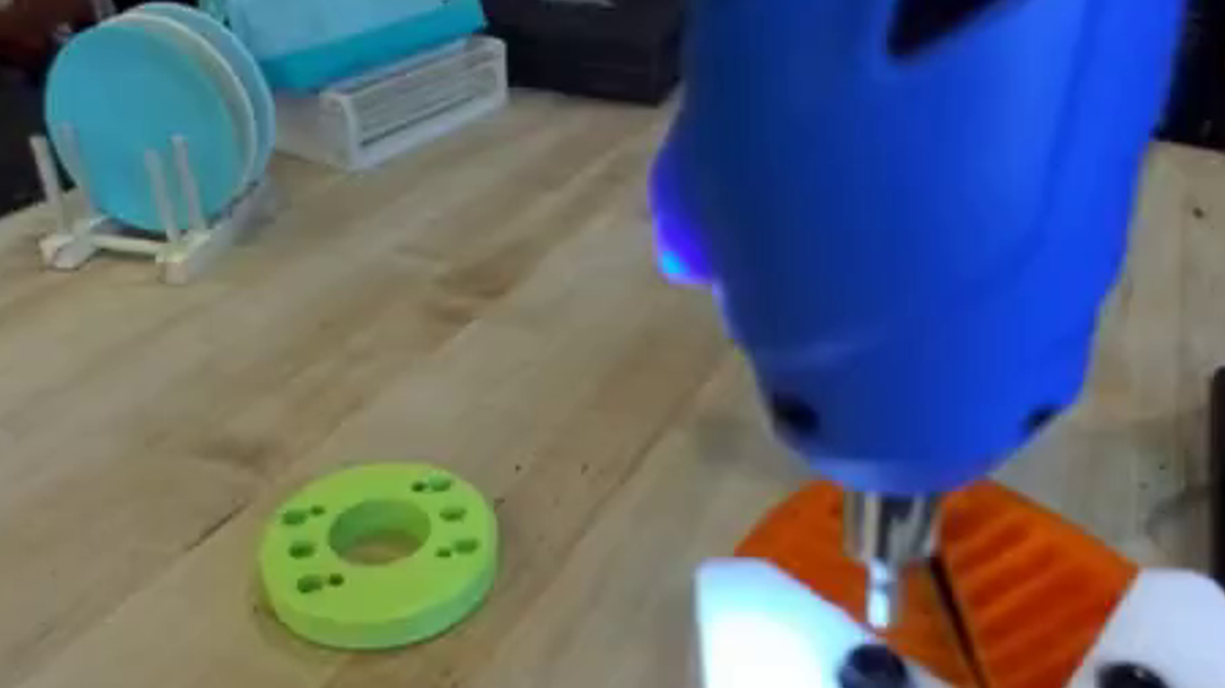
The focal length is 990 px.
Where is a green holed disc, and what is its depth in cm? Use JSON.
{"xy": [380, 539], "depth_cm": 40.8}
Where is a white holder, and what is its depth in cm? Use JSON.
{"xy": [83, 236], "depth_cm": 58.6}
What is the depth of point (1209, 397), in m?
0.541
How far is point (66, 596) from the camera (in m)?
0.380
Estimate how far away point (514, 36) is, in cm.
85.1
